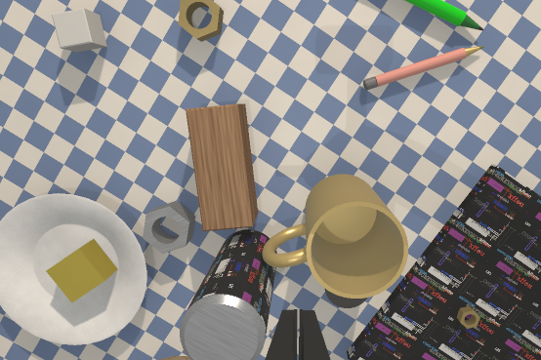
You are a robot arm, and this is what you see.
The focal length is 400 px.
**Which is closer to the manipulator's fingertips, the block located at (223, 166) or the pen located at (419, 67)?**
the block

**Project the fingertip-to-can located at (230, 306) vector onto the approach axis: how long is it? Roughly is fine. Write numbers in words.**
three inches

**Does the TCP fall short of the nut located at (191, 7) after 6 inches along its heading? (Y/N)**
Y

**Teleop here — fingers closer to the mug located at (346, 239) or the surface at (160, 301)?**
the mug located at (346, 239)

